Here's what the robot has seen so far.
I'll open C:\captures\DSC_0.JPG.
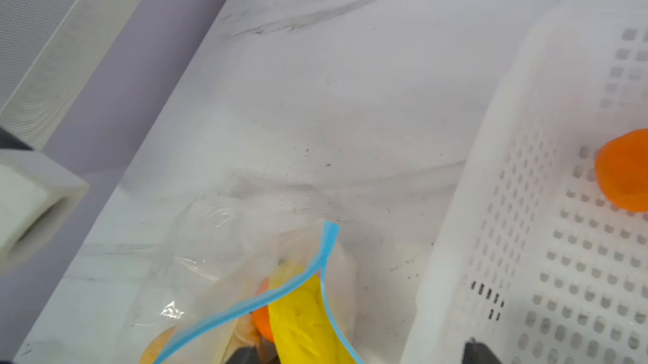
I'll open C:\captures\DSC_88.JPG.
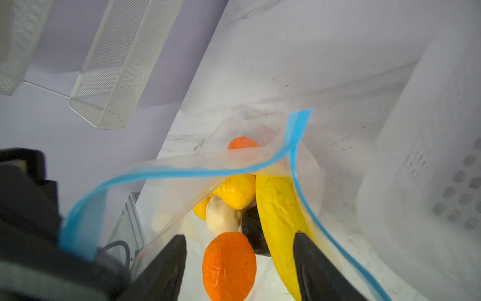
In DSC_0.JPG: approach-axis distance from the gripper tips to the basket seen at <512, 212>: 13.1 centimeters.
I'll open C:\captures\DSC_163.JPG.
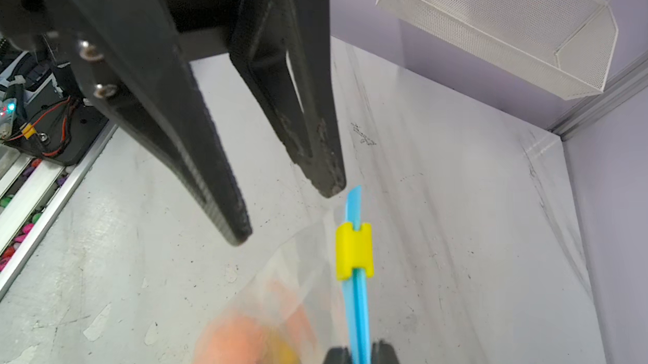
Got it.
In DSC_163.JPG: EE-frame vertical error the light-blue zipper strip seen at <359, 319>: 0.8 centimeters up.
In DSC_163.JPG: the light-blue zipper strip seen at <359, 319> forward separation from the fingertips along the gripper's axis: 0.6 centimeters.
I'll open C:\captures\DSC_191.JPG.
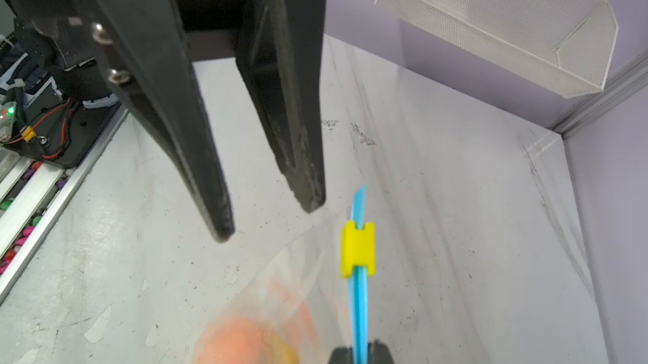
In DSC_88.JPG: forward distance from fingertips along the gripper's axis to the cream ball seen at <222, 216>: 10.5 centimeters.
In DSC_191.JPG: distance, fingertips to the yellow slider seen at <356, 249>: 2.8 centimeters.
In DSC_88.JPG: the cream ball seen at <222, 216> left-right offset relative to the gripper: 1.9 centimeters left.
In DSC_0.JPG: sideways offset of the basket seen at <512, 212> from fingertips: 10.6 centimeters right.
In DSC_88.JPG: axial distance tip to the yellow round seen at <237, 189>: 10.3 centimeters.
